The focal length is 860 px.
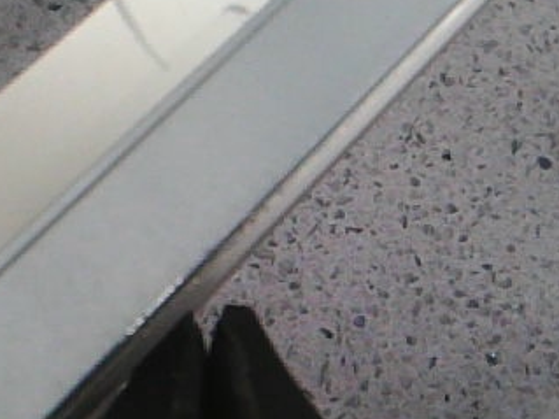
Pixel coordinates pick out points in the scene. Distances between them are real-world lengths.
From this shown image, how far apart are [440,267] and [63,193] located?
0.124 metres

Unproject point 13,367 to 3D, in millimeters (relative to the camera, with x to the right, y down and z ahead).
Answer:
(-27, 16, 87)

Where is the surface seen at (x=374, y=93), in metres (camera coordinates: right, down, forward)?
(0.011, -0.013, 0.098)

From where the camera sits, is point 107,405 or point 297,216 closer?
point 107,405

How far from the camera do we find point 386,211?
0.658 feet

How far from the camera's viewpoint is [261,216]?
0.095 meters

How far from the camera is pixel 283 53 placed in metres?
0.098

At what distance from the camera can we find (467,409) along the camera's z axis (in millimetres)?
195

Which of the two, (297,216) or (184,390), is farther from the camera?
(297,216)

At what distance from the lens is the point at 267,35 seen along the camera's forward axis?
0.323ft

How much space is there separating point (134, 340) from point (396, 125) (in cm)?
12.7

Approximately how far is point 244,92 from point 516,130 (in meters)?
0.129

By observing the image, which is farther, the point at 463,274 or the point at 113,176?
the point at 463,274

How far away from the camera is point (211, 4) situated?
100 millimetres

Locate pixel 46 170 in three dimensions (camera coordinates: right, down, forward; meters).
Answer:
(-0.026, -0.004, 0.093)

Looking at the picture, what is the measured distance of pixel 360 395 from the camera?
0.191 meters

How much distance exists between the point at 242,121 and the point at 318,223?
10.3 cm

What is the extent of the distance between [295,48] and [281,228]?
3.91 inches

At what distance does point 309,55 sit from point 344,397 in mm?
109

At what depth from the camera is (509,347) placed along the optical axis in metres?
0.200

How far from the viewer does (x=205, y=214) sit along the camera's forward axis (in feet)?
0.303
